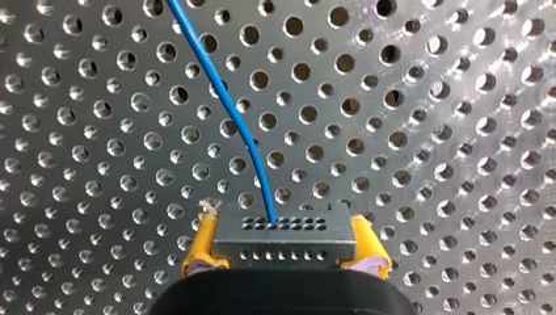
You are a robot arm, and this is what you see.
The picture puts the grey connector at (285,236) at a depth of 12 cm.
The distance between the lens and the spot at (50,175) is 21 cm.
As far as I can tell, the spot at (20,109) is 20 cm from the camera.
